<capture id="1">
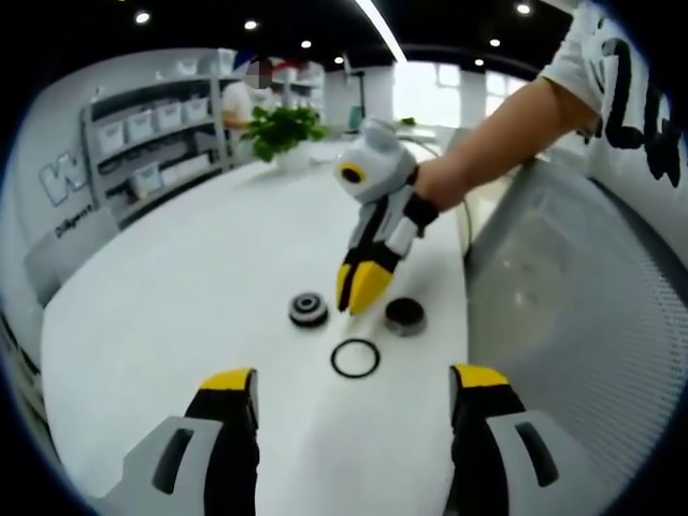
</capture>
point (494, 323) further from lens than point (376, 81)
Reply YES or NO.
NO
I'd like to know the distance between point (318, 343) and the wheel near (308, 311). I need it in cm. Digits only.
3.5
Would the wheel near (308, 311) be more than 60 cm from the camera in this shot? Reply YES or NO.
NO
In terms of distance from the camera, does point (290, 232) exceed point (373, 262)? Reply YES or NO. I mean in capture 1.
YES
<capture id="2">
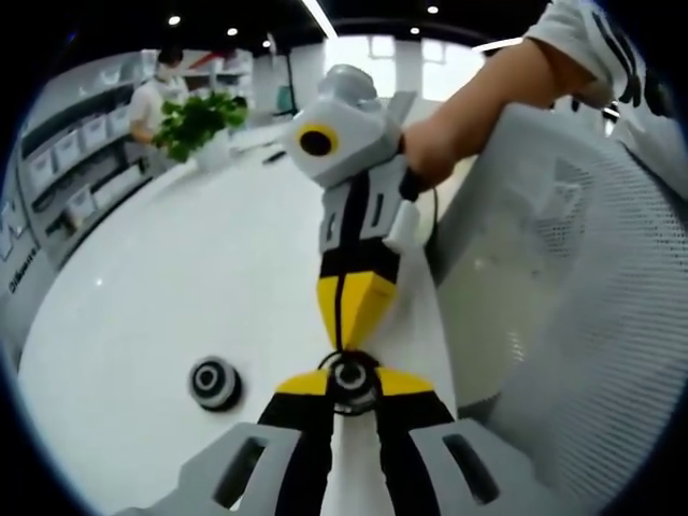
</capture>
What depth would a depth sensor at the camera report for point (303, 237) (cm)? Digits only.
27.9
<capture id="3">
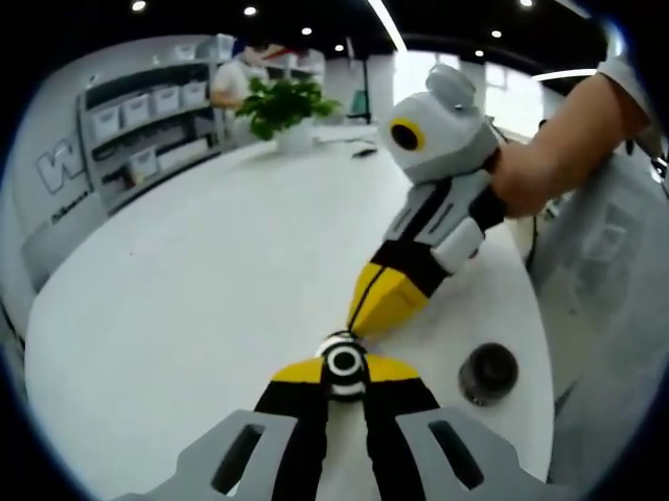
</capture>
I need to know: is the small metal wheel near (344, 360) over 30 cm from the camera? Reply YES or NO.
NO
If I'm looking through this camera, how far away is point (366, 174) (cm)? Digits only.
45.9
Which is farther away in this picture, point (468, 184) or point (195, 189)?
point (195, 189)
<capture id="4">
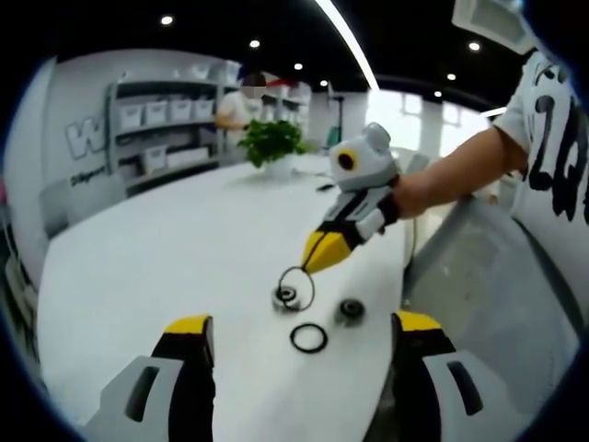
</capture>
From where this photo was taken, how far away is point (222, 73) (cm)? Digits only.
192.3
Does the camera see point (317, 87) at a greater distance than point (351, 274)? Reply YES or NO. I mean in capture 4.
YES
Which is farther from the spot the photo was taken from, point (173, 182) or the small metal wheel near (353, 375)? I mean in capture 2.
point (173, 182)
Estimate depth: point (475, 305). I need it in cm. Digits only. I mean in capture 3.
16.8
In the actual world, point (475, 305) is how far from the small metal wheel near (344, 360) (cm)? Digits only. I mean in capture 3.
12.6
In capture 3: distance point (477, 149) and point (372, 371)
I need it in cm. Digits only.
14.1
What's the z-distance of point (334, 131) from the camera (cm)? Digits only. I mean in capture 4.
202.1
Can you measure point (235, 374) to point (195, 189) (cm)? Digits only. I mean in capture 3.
59.5
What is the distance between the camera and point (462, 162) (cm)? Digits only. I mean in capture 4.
20.9
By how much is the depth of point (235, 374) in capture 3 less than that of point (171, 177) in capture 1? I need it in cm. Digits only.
160.4
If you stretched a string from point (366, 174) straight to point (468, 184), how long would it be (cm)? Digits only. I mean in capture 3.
36.6
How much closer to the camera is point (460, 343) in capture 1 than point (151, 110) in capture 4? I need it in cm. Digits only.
112.8
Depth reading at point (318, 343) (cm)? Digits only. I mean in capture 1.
22.1
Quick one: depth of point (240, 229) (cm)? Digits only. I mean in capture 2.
30.9
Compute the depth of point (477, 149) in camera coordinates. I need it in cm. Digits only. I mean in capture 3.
11.0
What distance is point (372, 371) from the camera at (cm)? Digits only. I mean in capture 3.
9.2
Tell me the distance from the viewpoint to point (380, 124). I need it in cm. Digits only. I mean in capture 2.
13.0
